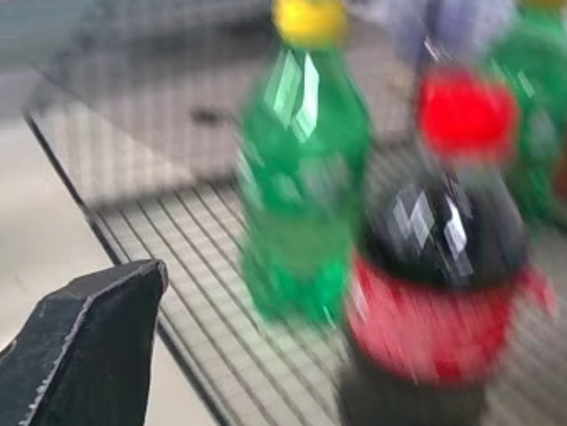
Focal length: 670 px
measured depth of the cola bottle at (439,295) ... 22.4 cm
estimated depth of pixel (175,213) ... 41.9 cm
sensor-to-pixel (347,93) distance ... 29.2 cm
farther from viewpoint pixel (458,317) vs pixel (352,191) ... Pixel (352,191)
